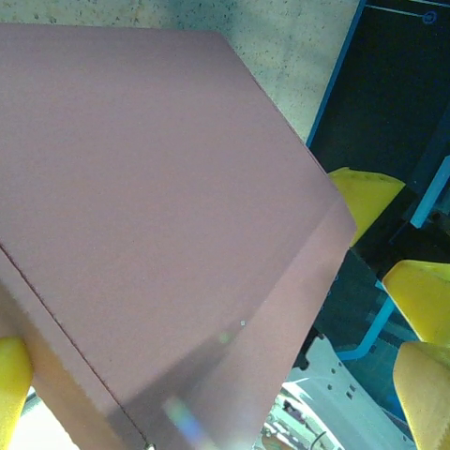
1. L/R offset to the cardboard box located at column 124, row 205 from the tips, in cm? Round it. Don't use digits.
Left: three centimetres
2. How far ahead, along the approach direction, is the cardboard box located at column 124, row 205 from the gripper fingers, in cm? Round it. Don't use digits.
Three centimetres
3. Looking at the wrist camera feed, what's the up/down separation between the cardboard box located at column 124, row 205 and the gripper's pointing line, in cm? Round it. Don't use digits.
Up: three centimetres
